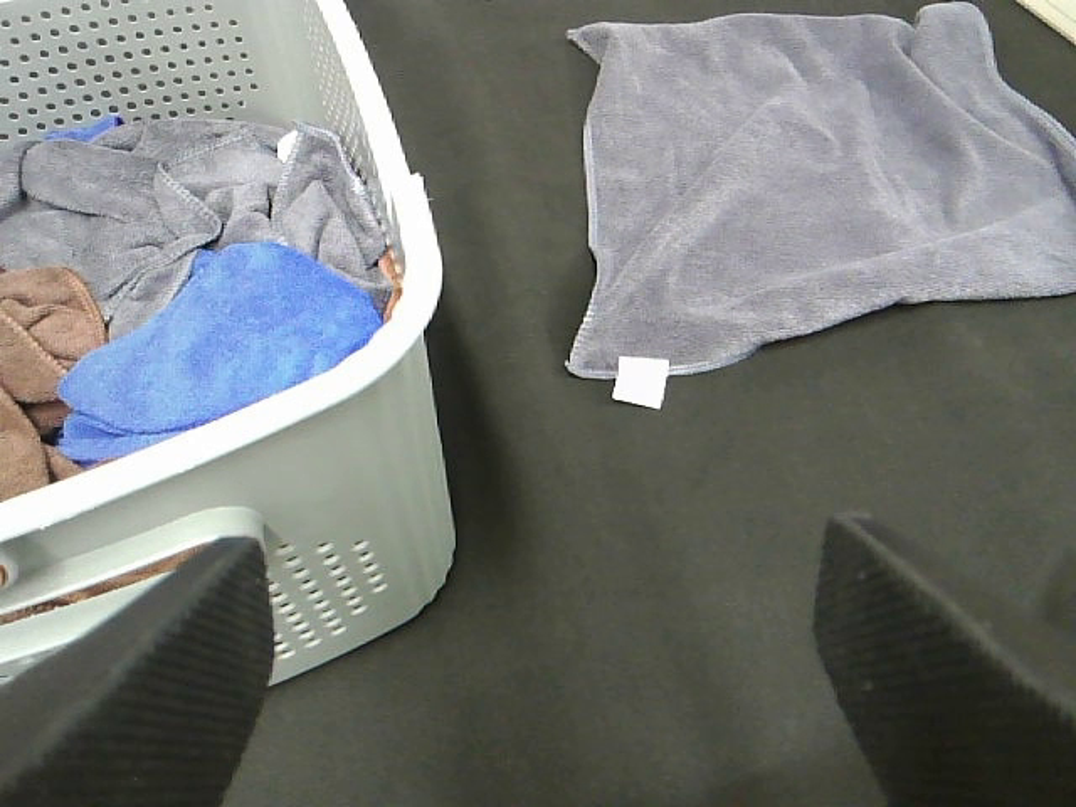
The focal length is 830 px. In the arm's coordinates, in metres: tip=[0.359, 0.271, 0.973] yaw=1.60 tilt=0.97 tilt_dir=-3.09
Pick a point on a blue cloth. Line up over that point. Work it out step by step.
Blue cloth: at (263, 318)
Going straight down, the gripper lands: below the image
Offset right in the image ≈ -0.128 m
Offset up in the image ≈ 0.197 m
Image right, in the arm's axes = (cos(yaw), sin(yaw)) = (cos(1.60), sin(1.60)) = (-0.029, 1.000)
Image up, in the arm's axes = (-sin(yaw), cos(yaw)) = (-1.000, -0.029)
Move = offset right × image right + offset up × image up = -0.128 × (-0.029, 1.000) + 0.197 × (-1.000, -0.029) = (-0.193, -0.134) m
Target = tip + move = (0.359, 0.271) + (-0.193, -0.134) = (0.166, 0.137) m
Length of the move = √((-0.193)² + (-0.134)²) = 0.235 m
Lined up before the move (within 0.02 m)? 0.235 ≥ 0.02, so no
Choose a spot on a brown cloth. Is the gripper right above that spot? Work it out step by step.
Brown cloth: at (51, 318)
Going straight down, the gripper lands: below the image
Offset right in the image ≈ -0.232 m
Offset up in the image ≈ 0.204 m
Image right, in the arm's axes = (cos(yaw), sin(yaw)) = (cos(1.60), sin(1.60)) = (-0.029, 1.000)
Image up, in the arm's axes = (-sin(yaw), cos(yaw)) = (-1.000, -0.029)
Move = offset right × image right + offset up × image up = -0.232 × (-0.029, 1.000) + 0.204 × (-1.000, -0.029) = (-0.197, -0.238) m
Target = tip + move = (0.359, 0.271) + (-0.197, -0.238) = (0.162, 0.033) m
Length of the move = √((-0.197)² + (-0.238)²) = 0.309 m
Lined up (within 0.02 m)? 0.309 ≥ 0.02, so no
